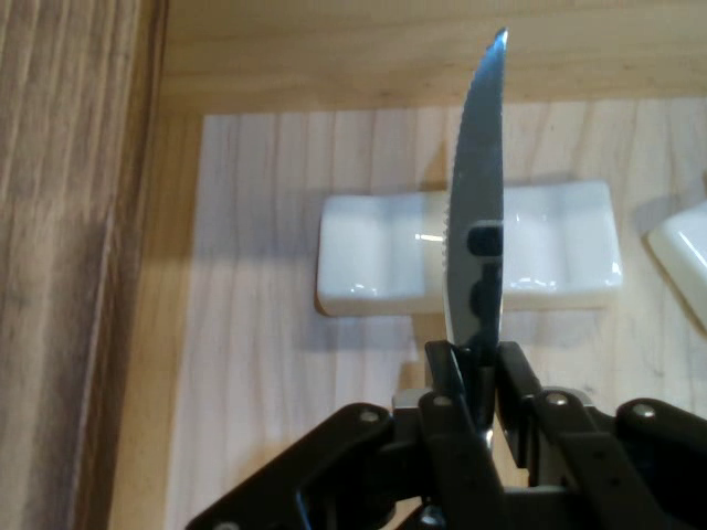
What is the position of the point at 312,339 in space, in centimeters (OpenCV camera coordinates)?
(-1.6, 2.9, 26.0)

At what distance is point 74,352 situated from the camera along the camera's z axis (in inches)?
5.89

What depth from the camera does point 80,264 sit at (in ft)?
0.51

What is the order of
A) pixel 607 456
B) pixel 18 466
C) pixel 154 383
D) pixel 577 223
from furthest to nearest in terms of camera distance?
pixel 154 383, pixel 577 223, pixel 18 466, pixel 607 456

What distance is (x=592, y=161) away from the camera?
0.26 meters

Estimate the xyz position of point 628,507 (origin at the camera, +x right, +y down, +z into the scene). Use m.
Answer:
(0.038, 0.034, 0.094)

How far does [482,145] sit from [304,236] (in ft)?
0.42

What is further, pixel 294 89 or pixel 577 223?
pixel 294 89

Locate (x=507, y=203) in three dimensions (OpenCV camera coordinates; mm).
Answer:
(56, -22, 243)

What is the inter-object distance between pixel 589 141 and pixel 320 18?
116mm

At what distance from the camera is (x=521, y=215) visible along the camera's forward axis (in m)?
0.24

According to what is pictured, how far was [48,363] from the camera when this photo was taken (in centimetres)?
15.0

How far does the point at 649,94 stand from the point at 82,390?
227 millimetres

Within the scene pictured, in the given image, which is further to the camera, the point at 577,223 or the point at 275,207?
the point at 275,207

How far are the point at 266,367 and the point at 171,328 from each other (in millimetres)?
43

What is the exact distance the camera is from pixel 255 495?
0.11m

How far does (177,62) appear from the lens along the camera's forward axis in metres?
0.25

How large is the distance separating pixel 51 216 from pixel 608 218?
0.584ft

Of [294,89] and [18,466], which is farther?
[294,89]

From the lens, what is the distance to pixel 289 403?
0.835 feet

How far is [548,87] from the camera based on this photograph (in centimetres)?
25.8

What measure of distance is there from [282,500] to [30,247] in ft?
0.30

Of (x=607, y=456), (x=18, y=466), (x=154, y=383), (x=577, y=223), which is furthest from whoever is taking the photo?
(x=154, y=383)
